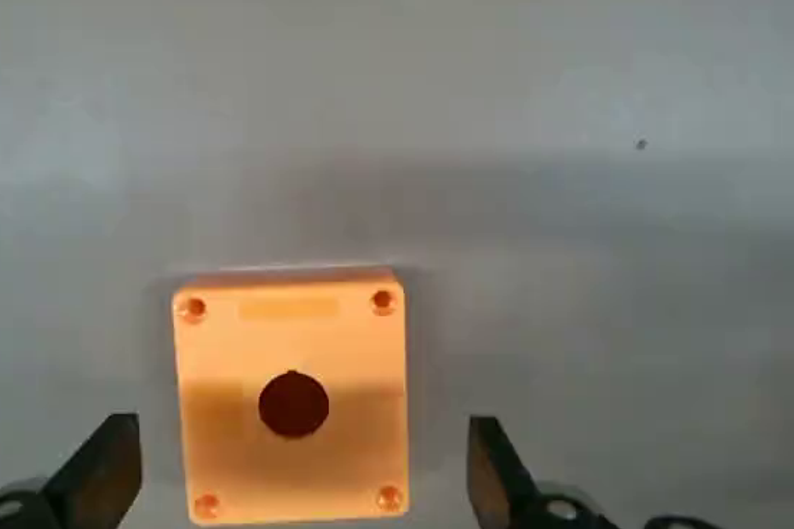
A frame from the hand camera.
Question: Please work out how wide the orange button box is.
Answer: 0.071 m

